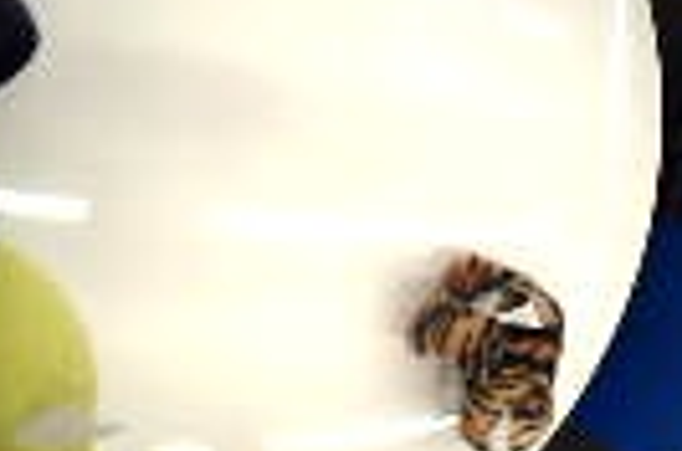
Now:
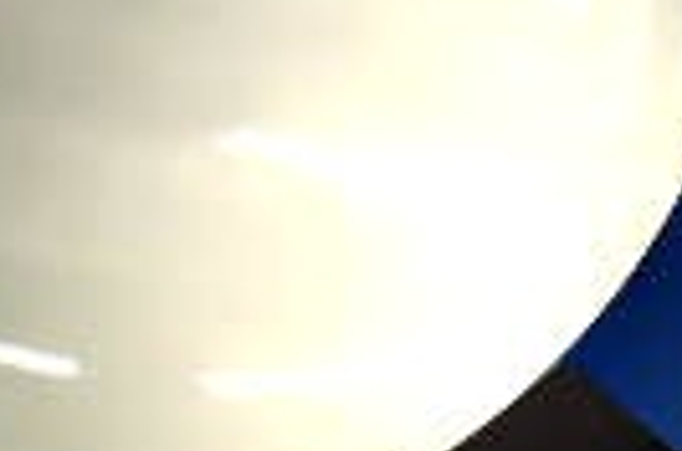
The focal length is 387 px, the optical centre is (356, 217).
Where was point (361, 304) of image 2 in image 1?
out of view
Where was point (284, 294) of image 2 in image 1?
out of view
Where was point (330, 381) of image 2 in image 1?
out of view
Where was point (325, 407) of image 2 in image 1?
out of view
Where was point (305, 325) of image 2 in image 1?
out of view
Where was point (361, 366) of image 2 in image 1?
out of view
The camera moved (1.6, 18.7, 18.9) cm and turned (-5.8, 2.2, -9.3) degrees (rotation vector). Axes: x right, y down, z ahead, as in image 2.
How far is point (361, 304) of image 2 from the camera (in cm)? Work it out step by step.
Match in image 1: out of view, so can't triangulate
Depth by eye ≈ 11.5 cm
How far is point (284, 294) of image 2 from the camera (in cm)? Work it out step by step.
Match in image 1: out of view, so can't triangulate
Depth by eye ≈ 10.4 cm
